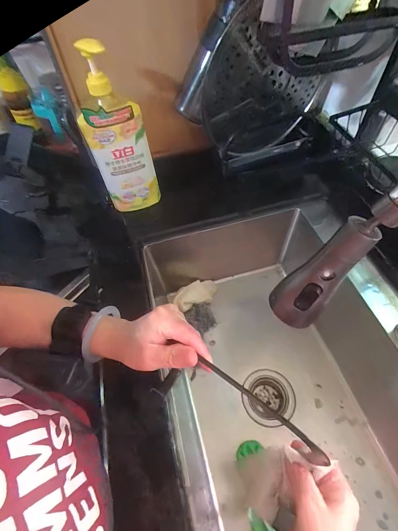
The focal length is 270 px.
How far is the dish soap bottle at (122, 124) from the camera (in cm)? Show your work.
Edge pixels: (76, 41), (148, 207)
Real span ≈ 33.9 cm
Apparent span = √((148 − 76)² + (207 − 41)²) = 181 px
Depth = focal length × real span / apparent span = 270 × 33.9 / 181 = 50.6 cm
